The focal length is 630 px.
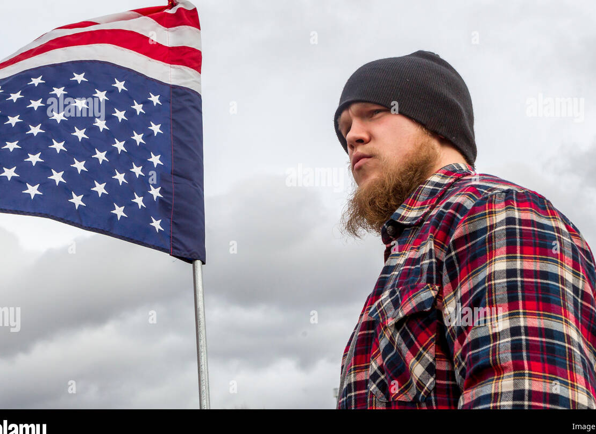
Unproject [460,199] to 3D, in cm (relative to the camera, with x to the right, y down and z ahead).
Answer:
(60, -6, 230)

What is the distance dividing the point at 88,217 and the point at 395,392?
336 centimetres

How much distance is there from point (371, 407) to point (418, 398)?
9.3 inches

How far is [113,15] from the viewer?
6125mm

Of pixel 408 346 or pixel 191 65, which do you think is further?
pixel 191 65

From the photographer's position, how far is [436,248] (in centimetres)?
223

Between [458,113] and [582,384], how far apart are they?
211cm

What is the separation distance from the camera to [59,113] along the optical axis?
541 centimetres

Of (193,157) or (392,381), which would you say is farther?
(193,157)

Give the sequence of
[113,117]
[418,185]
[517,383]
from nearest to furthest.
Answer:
1. [517,383]
2. [418,185]
3. [113,117]

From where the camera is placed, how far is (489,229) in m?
2.03

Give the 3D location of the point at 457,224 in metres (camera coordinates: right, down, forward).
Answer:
(0.56, 0.03, 2.19)

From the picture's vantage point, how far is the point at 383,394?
2206 millimetres

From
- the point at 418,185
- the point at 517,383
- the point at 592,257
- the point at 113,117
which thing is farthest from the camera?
the point at 113,117

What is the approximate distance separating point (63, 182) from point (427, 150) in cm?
304

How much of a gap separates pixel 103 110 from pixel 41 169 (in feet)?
2.71

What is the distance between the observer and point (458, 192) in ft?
7.91

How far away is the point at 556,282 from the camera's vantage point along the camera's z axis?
189cm

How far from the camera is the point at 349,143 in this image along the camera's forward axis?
330 cm

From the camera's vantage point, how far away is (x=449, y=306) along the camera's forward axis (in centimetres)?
207

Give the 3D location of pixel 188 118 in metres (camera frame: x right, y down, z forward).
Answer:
(-0.99, -0.90, 5.70)

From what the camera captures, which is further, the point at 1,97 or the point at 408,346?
the point at 1,97

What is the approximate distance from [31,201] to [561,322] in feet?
13.4
